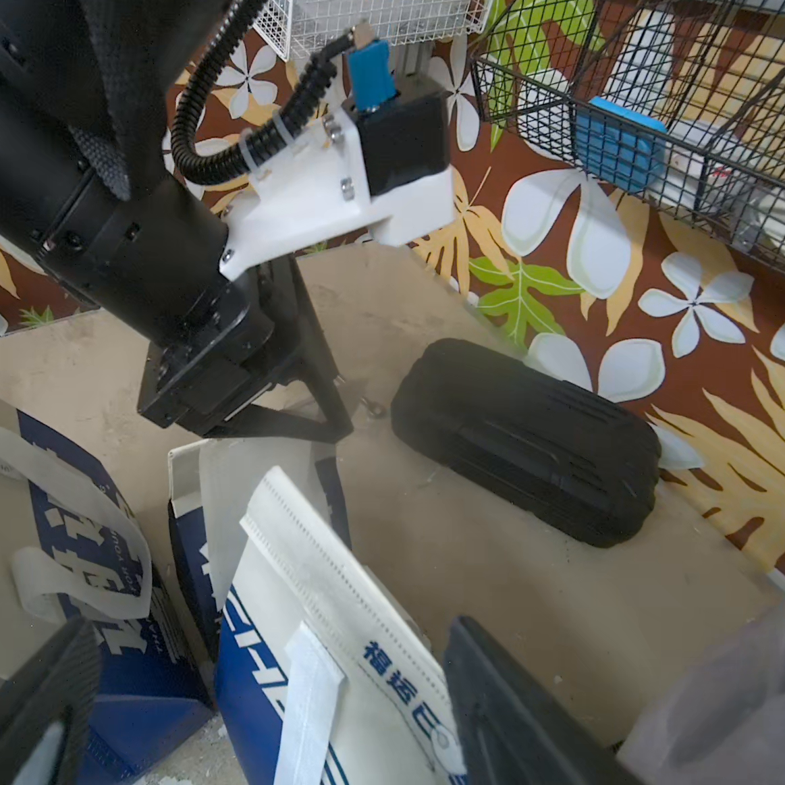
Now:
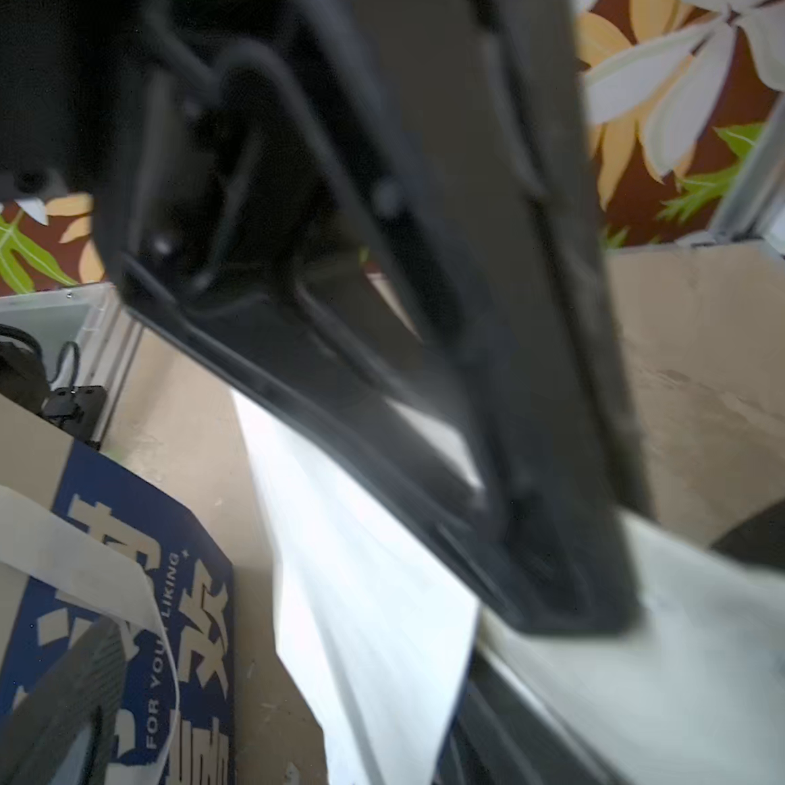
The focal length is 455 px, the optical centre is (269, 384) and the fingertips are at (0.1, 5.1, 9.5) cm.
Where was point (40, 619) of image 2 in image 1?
[46, 512]
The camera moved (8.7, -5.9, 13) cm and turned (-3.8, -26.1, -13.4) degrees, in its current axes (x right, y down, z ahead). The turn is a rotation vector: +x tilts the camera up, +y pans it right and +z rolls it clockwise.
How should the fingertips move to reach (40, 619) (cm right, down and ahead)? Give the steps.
Match in image 1: (46, 512)
Lens distortion: small
With the camera's turn undone = (46, 512) rotated by (3.8, 26.1, 13.4) degrees = (252, 442)
Parallax in x = 252 - 40 = 212 px
Pixels from centre = 252 - 269 = -17 px
Depth = (focal length × move right - pixels from centre × move ahead) / parallax = (455 × 8.7 - (-17) × 13) / 212 = (3958.5 - (-221)) / 212 = 4179.5 / 212 = 19.7 cm
Right of the camera ≈ -9.9 cm
Down from the camera ≈ 9.5 cm
Offset = (right, down, depth) - fingertips = (-9.9, 9.5, 19.7) - (0.1, 5.1, 9.5) = (-10.0, 4.4, 10.2) cm
Between the fingers? no
